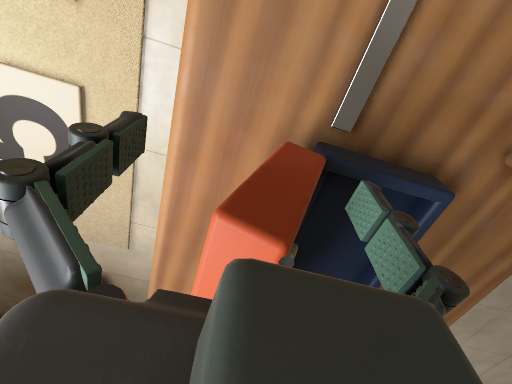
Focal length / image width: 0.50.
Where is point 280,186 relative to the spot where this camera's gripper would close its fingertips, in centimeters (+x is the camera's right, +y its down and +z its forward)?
(1.9, 1.3, 2.6)

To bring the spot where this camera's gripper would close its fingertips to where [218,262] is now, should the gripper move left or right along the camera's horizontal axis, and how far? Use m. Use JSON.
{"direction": "left", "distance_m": 0.023}

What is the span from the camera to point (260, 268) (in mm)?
33

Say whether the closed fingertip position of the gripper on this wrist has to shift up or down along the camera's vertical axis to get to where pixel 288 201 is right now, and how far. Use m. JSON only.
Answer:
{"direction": "down", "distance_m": 0.023}

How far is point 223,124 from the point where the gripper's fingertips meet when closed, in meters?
0.17

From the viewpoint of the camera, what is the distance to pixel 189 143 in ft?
1.10

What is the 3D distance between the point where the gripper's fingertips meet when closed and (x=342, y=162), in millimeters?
154

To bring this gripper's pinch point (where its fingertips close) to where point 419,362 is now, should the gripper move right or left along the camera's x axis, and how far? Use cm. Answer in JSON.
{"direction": "right", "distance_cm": 1.8}

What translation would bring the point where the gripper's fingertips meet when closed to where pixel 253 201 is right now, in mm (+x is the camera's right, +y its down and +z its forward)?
(-1, 23, -2)

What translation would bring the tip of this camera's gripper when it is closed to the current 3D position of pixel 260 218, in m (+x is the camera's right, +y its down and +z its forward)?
(0.003, 0.032, -0.015)

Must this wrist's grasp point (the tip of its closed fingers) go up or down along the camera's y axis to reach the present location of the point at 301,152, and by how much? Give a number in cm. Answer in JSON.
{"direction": "up", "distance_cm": 2.3}

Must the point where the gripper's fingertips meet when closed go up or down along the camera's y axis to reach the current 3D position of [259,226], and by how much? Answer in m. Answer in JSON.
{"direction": "down", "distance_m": 0.036}

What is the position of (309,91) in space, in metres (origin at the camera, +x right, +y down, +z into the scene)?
(0.060, -0.113, 0.299)

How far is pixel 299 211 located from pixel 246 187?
0.04 meters

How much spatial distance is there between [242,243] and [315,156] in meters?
0.15

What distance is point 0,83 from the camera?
103.1cm

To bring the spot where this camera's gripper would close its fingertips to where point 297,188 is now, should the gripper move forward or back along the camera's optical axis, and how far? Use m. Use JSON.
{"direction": "forward", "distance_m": 0.031}

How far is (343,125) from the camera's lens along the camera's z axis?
0.31 metres

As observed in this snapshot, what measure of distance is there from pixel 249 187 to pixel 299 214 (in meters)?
0.04

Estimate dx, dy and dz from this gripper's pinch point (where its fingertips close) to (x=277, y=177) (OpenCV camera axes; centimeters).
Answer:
(1.7, 0.6, 3.6)
